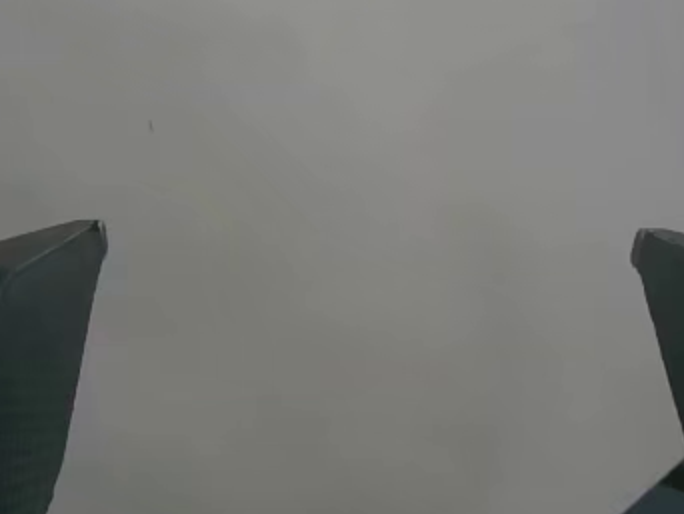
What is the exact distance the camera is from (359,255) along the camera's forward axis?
0.425 ft

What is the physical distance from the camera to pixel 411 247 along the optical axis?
13.3 cm

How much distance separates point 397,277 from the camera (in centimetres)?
12.9

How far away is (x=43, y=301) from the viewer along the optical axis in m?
0.079

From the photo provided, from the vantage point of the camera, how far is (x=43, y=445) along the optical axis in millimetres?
79

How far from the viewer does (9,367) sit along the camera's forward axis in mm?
70
